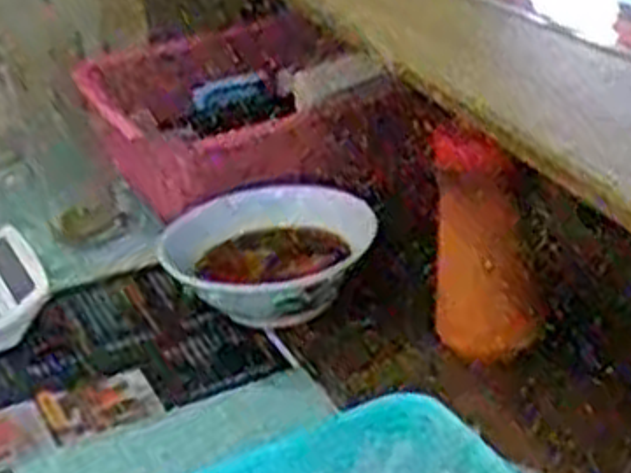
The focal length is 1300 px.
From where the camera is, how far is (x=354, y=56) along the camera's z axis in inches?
43.54

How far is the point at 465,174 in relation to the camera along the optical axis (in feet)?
3.034

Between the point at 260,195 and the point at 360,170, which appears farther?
the point at 360,170

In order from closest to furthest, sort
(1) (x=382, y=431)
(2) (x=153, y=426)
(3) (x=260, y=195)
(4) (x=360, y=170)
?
(1) (x=382, y=431)
(2) (x=153, y=426)
(3) (x=260, y=195)
(4) (x=360, y=170)

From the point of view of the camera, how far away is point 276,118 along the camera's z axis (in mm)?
1130

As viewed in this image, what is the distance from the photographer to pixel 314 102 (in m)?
1.129

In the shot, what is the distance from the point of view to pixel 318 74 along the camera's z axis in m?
1.105

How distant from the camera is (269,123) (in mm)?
1138

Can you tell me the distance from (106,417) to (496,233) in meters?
0.309

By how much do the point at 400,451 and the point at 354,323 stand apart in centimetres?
32.1

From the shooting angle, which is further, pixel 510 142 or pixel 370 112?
pixel 370 112

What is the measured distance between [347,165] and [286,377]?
13.26 inches

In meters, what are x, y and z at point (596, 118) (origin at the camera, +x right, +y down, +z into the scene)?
(0.267, -0.113, 1.215)

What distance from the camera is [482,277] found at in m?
0.944

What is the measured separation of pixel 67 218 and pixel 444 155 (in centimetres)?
45.0

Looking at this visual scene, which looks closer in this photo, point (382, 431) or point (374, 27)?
point (382, 431)

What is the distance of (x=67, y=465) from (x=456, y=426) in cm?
34.8

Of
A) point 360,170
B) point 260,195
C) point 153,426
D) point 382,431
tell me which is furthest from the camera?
point 360,170

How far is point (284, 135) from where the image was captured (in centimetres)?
115.7

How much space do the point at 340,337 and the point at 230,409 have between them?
0.095 meters

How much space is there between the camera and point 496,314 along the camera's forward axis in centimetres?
93.9

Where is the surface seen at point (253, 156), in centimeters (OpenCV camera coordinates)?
(-5.5, -7.2, 118.8)

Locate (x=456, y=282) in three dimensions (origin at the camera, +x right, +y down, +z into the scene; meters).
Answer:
(0.102, 0.034, 0.939)
